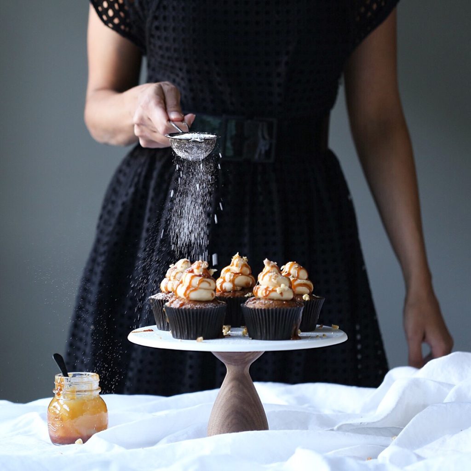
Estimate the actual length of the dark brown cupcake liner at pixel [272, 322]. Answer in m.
0.06m.

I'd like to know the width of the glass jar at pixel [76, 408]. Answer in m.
0.07m.

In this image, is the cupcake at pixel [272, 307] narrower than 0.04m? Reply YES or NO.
NO.

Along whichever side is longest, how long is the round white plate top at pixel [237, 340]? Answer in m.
0.24m.

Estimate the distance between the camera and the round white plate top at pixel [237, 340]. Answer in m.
1.28m.

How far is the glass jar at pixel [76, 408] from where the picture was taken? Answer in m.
1.26m.

